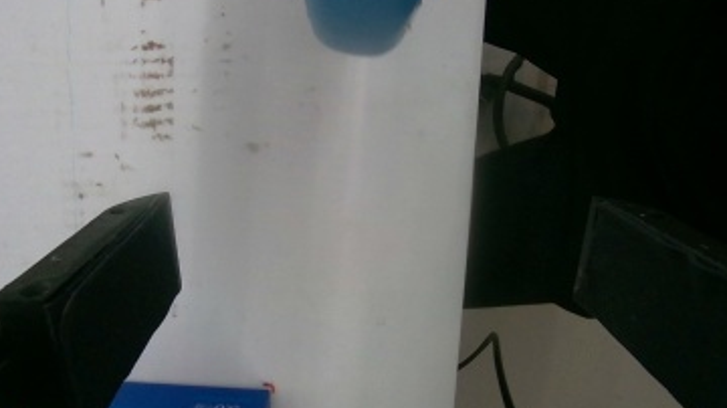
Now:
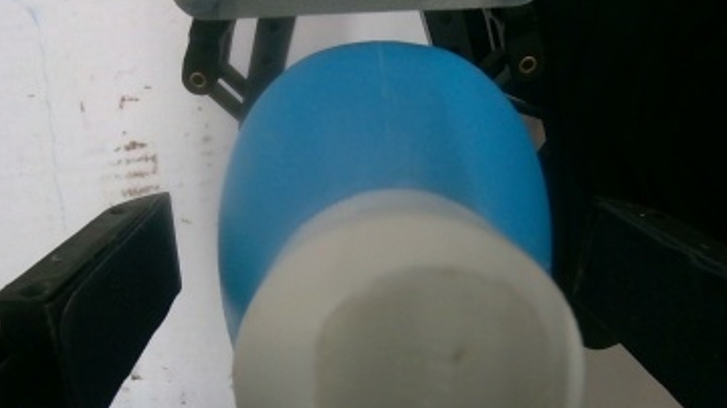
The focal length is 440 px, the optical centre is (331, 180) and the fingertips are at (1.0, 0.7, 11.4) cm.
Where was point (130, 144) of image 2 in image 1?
[147, 44]
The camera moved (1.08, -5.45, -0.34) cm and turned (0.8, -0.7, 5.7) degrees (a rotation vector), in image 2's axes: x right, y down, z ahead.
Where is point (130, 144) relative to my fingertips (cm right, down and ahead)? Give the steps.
In image 1: (147, 44)
Lens distortion: small
Without the rotation = (147, 44) rotated by (-0.8, 0.7, -5.7) degrees = (142, 70)
Shift in y = 70 − 144 = -74 px
Pixels from centre = 70 − 180 = -110 px
Depth = (focal length × move down − pixels from centre × move ahead) ÷ shift = (440 × (-5.45) − (-110) × (-0.34)) ÷ (-74) = (-2398 − 37.4) ÷ (-74) = -2435.4 ÷ (-74) = 32.9 cm
Right of the camera = (x − centre x) × depth ÷ focal length = (130 − 331) × 32.9 ÷ 440 = -15.0 cm
Down from the camera = (y − centre y) × depth ÷ focal length = (144 − 180) × 32.9 ÷ 440 = -2.7 cm
Offset = (right, down, depth) − fingertips = (-15.0, -2.7, 32.9) − (1.0, 0.7, 11.4) = (-16.0, -3.4, 21.5) cm
Would the fingertips close on that exact spot? no
